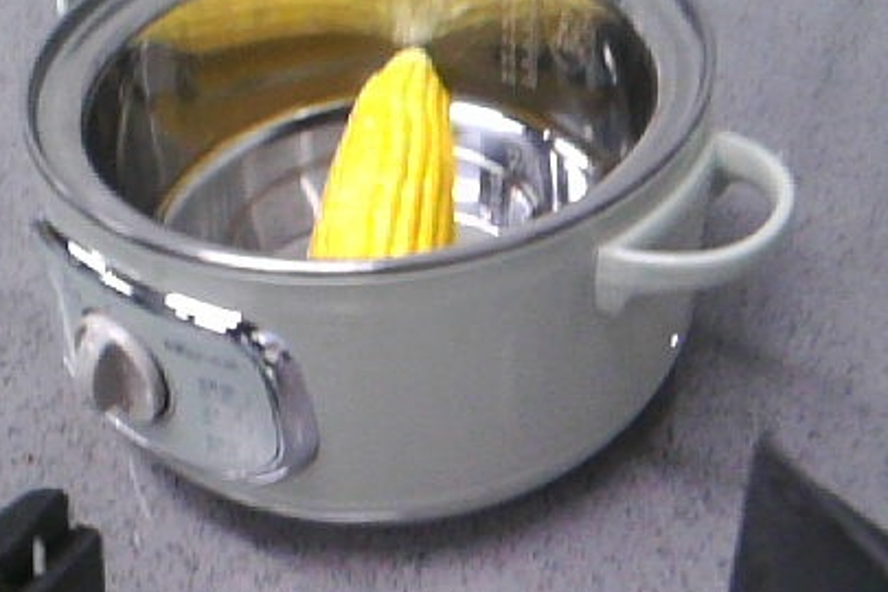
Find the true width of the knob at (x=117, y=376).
A grasp on the knob at (x=117, y=376) requires a jaw opening of about 1.6 in.
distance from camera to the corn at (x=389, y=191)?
The corn at (x=389, y=191) lies at roughly 15.1 in from the camera.
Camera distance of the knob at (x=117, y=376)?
From the viewpoint of this photo, the knob at (x=117, y=376) is 13.3 in away.
